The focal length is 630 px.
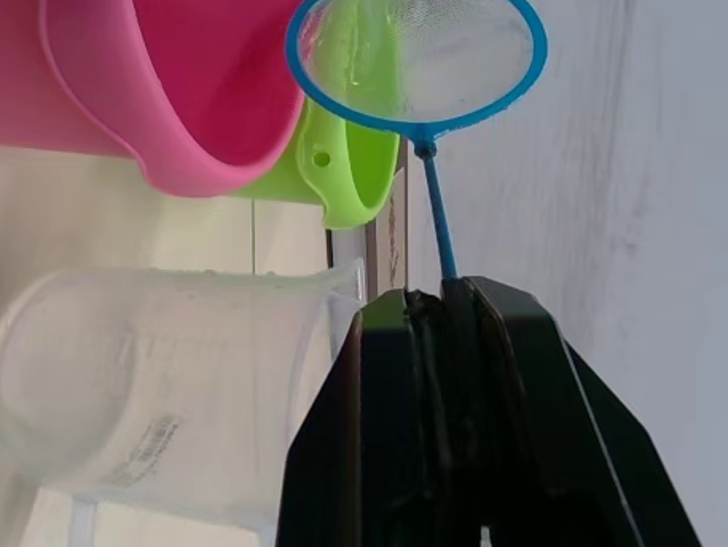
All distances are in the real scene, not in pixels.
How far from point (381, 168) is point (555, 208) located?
44.0cm

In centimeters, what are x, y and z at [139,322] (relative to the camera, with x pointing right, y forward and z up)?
(-7.3, 20.6, -1.6)

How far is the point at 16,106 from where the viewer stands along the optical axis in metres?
0.149

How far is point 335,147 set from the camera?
267 millimetres

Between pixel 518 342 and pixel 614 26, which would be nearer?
pixel 518 342

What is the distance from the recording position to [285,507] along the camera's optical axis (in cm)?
6.0

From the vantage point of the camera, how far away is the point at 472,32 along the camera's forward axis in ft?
0.572

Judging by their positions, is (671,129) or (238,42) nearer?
(238,42)

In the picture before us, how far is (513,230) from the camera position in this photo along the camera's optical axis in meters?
0.768

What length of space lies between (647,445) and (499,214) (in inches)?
28.65

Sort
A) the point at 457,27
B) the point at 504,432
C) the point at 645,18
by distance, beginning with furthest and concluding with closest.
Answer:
the point at 645,18 → the point at 457,27 → the point at 504,432

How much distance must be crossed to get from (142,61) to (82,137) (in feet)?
0.113

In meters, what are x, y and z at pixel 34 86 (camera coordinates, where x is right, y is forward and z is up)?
(-0.072, 0.139, 0.041)

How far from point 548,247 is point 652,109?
0.641ft

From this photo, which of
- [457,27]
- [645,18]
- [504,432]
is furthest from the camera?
[645,18]

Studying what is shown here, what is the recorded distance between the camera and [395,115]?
0.559ft

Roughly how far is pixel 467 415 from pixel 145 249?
9.12 inches

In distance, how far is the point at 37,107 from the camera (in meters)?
0.147

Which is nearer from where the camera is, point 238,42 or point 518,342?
point 518,342

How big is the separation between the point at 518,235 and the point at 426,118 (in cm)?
62.1

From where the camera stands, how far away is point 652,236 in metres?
0.726

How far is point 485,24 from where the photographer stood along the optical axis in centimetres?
17.6

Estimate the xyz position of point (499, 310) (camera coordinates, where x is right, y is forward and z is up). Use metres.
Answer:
(0.016, 0.072, -0.004)
